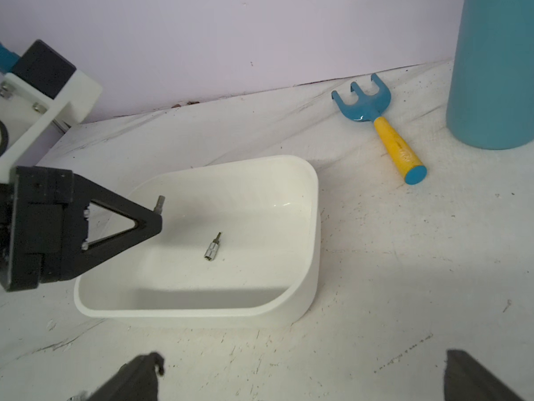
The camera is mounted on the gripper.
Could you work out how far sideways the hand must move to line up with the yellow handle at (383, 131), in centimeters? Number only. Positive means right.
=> 10.3
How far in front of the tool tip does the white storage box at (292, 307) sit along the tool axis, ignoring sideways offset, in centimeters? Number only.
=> 11.4
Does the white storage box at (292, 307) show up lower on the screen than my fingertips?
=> no
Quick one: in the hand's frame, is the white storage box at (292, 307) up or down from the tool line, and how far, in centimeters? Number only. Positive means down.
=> 9.1
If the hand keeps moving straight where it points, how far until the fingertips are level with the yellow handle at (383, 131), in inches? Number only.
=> 11.9
